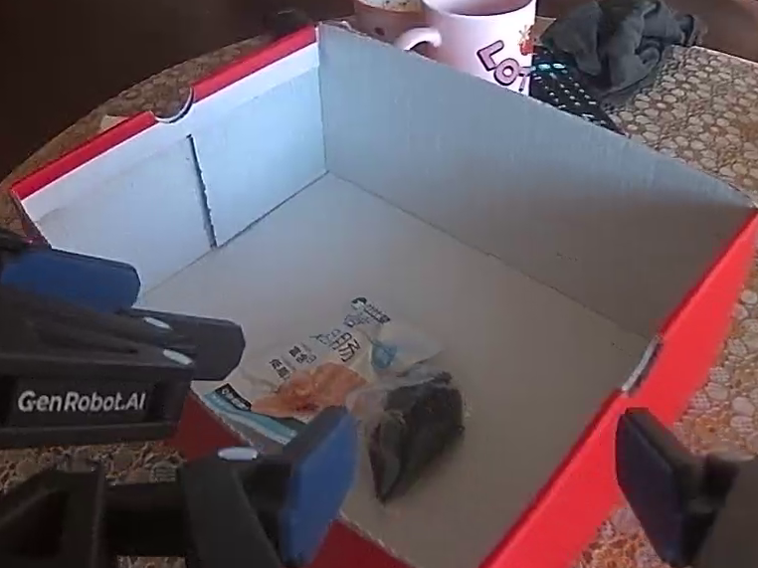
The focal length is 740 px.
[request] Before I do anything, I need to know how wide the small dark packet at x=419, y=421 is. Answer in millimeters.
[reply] 33 millimetres.
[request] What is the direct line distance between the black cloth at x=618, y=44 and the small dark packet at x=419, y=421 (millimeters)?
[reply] 369 millimetres.
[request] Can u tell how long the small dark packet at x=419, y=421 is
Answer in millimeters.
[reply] 51 millimetres.
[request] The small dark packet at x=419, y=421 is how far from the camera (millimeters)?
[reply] 309 millimetres.
